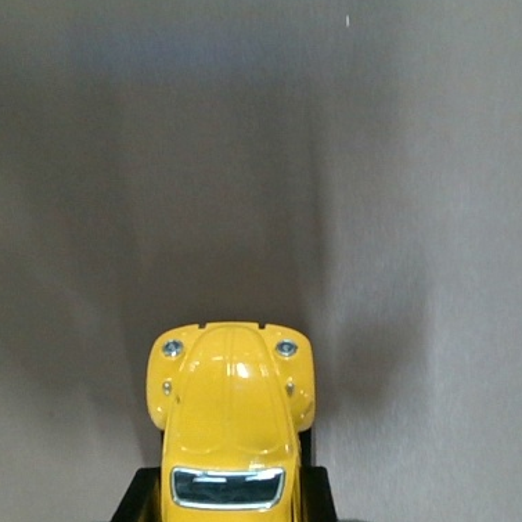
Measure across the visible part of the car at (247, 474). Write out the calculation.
Actual size ≈ 3.4 cm
Opposite edges: (161, 474), (298, 474)
Size in pixels = 298 - 161 = 137 px
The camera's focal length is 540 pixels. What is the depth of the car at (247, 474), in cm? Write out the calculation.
Distance from the camera = focal length × actual size / size in pixels = 540 × 3.4 / 137 = 13.4 cm
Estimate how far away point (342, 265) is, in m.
0.15
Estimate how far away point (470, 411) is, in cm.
16.0
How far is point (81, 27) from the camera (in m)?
0.14
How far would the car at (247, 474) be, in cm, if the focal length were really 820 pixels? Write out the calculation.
Distance from the camera = focal length × actual size / size in pixels = 820 × 3.4 / 137 = 20.4 cm
